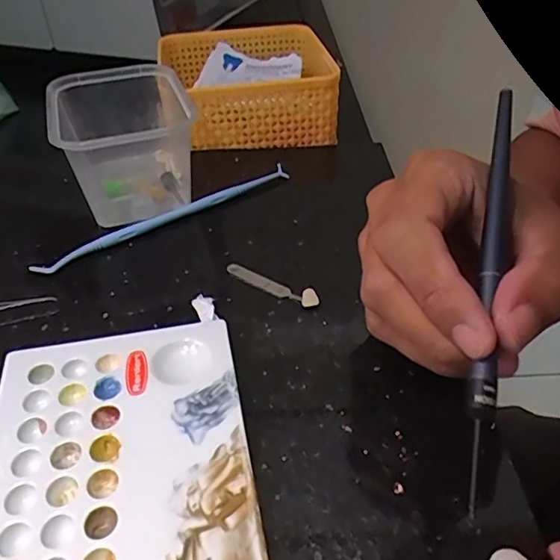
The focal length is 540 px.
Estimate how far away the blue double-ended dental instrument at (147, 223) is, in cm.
32.1
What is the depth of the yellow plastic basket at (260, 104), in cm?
44.1
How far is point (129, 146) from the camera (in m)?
0.304
